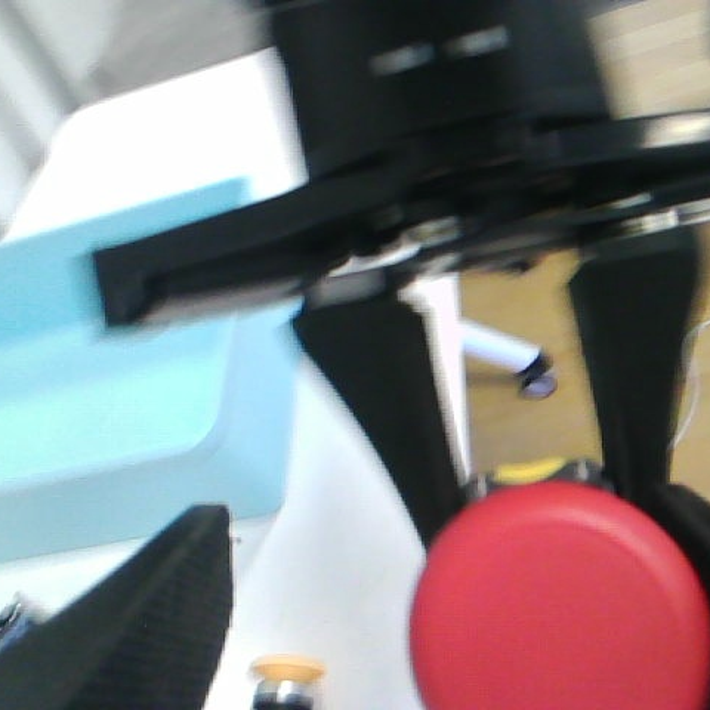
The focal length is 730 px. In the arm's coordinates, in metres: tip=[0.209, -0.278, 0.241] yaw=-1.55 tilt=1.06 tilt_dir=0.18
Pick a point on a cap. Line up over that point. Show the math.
Cap: pixel (561, 599)
Going straight down, the gripper lands: below the picture
Error right in the picture ≈ 0.018 m
Error up in the picture ≈ -0.018 m, ignoring height (the point only appears above the landing spot because of the viewpoint)
Picture right, in the arm's axes = (cos(yaw), sin(yaw)) = (cos(-1.55), sin(-1.55)) = (0.021, -1.000)
Picture up, in the arm's axes = (-sin(yaw), cos(yaw)) = (1.000, 0.021)
Move = error right × picture right + error up × picture up = 0.018 × (0.021, -1.000) + (-0.018) × (1.000, 0.021) = (-0.018, -0.018) m
Goal = tip + move = (0.209, -0.278) + (-0.018, -0.018) = (0.191, -0.296) m
Distance to move = √((-0.018)² + (-0.018)²) = 0.025 m
Lined up before the move (within 0.02 m)? 0.025 ≥ 0.02, so no
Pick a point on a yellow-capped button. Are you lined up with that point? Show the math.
Yellow-capped button: pixel (287, 682)
Going straight down, the gripper lands: below the picture
Error right in the picture ≈ -0.125 m
Error up in the picture ≈ 0.033 m
Picture right, in the arm's axes = (cos(yaw), sin(yaw)) = (cos(-1.55), sin(-1.55)) = (0.021, -1.000)
Picture up, in the arm's axes = (-sin(yaw), cos(yaw)) = (1.000, 0.021)
Move = error right × picture right + error up × picture up = -0.125 × (0.021, -1.000) + 0.033 × (1.000, 0.021) = (0.030, 0.126) m
Goal = tip + move = (0.209, -0.278) + (0.030, 0.126) = (0.239, -0.152) m
Distance to move = √(0.030² + 0.126²) = 0.130 m
Lined up (within 0.02 m)? 0.130 ≥ 0.02, so no
